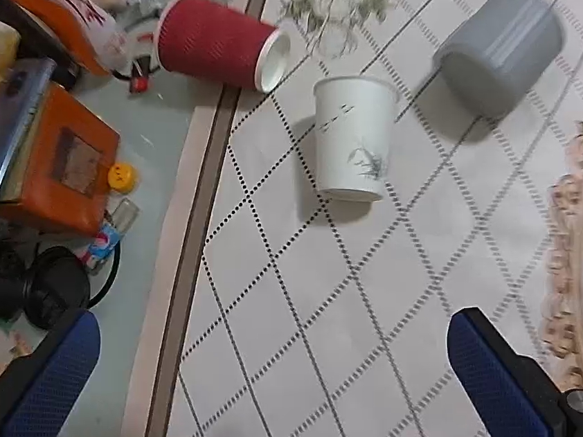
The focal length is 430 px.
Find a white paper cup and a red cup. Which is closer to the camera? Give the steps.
White paper cup: pixel (354, 120), depth ≈ 31.2 cm
Red cup: pixel (203, 39), depth ≈ 36.7 cm
Comparison: 31.2 < 36.7
Closer to the camera: white paper cup
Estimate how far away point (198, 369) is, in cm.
33.7
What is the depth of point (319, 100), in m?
0.334
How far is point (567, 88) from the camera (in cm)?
33.6
